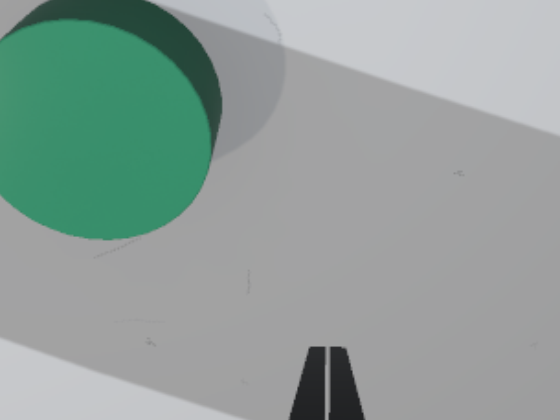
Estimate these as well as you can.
**Question:** Camera distance of the cylinder near 96,116?
**Answer:** Approx. 159mm.

**Question:** Camera distance of the point at 72,24?
**Answer:** Approx. 150mm.

**Question:** Camera distance of the point at 406,8?
**Answer:** Approx. 167mm.

**Question:** Camera distance of the point at 188,165?
**Answer:** Approx. 164mm.

**Question:** Camera distance of the point at 96,33?
**Answer:** Approx. 150mm.

**Question:** Camera distance of the point at 441,10?
**Answer:** Approx. 167mm.

**Question:** The point at 145,127 is how far from the camera?
**Answer:** Approx. 160mm.

**Question:** Compute the depth of the point at 373,417 in camera coordinates.
**Answer:** Approx. 231mm.

